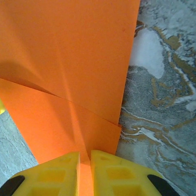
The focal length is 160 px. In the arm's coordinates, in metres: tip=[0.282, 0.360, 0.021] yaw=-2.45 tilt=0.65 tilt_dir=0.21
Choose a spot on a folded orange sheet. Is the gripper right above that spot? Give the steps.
Folded orange sheet: at (63, 61)
Spot straight below the gripper: (87, 157)
Gap right in the picture ≈ -0.013 m
Gap up in the picture ≈ 0.056 m
Picture right, in the arm's axes = (cos(yaw), sin(yaw)) = (cos(-2.45), sin(-2.45)) = (-0.770, -0.638)
Picture up, in the arm's axes = (-sin(yaw), cos(yaw)) = (0.638, -0.770)
Move = gap right × picture right + gap up × picture up = -0.013 × (-0.770, -0.638) + 0.056 × (0.638, -0.770) = (0.046, -0.035) m
Target = tip + move = (0.282, 0.360) + (0.046, -0.035) = (0.328, 0.325) m
Distance to move = √(0.046² + (-0.035)²) = 0.058 m
Lined up (within 0.02 m)? 0.058 ≥ 0.02, so no
